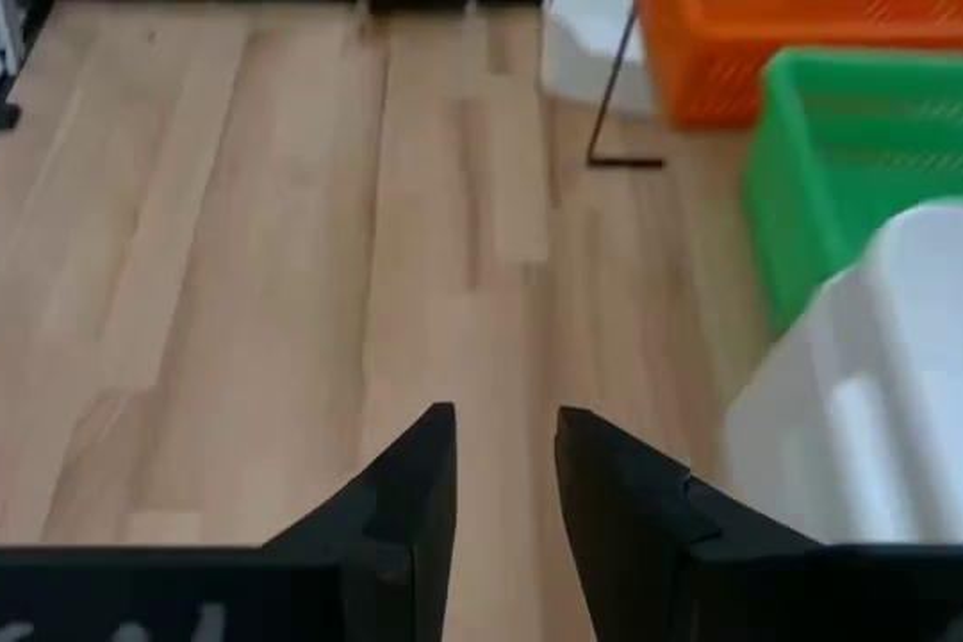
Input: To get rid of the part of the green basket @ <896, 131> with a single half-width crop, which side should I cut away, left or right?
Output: right
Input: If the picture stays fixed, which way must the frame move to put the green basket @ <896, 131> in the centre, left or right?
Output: right
